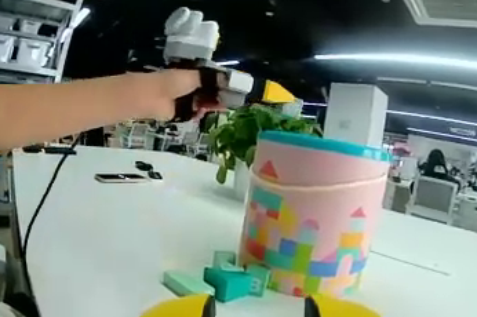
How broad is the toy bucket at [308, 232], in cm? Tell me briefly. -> The toy bucket at [308, 232] is approximately 18 cm in width.
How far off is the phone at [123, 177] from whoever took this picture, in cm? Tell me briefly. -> The estimated depth of the phone at [123, 177] from the camera is 87 cm.
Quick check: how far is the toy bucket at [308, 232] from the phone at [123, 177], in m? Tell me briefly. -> The distance from the toy bucket at [308, 232] to the phone at [123, 177] is 0.72 m.
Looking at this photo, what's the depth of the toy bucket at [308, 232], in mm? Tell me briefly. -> Relative to the camera, the toy bucket at [308, 232] sits at a depth of 338 mm.
